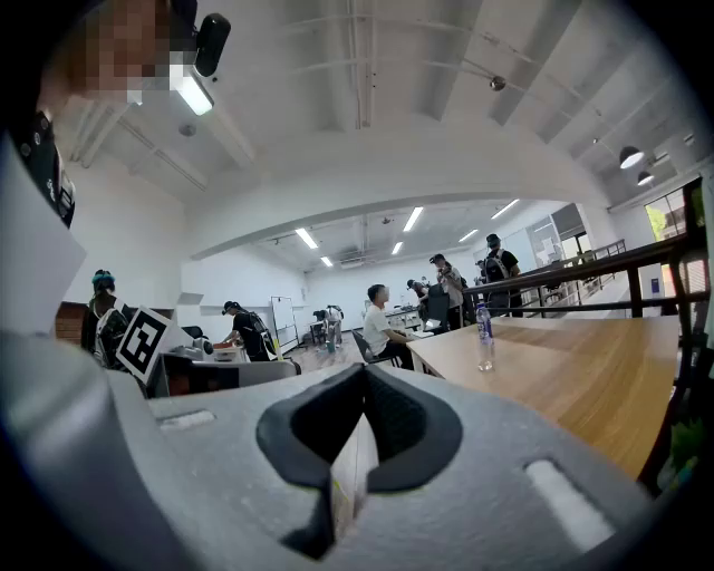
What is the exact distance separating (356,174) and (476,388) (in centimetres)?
225.7

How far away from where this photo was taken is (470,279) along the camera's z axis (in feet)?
17.539

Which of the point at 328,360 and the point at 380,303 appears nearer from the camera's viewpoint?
the point at 380,303

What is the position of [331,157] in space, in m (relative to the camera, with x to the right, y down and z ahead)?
(-0.353, -1.630, 1.919)

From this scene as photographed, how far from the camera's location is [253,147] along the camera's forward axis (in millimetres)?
1805

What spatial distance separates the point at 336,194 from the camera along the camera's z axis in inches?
73.49

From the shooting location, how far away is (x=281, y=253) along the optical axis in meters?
4.947

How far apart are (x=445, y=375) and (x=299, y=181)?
238.0 cm

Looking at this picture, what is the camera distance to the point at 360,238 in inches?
212.09

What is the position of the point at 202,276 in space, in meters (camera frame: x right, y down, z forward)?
(-2.782, -0.098, 2.376)

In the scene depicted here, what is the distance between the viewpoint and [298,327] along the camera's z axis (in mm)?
5426

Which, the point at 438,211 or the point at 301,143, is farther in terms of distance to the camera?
the point at 438,211

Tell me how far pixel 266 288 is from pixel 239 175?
2940 mm

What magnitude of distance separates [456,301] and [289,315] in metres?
4.530

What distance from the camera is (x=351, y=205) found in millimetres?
1845

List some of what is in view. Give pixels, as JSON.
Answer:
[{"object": "pale strip", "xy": [346, 474]}]

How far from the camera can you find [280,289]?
4.854 meters

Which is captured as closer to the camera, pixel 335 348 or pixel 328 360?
pixel 328 360
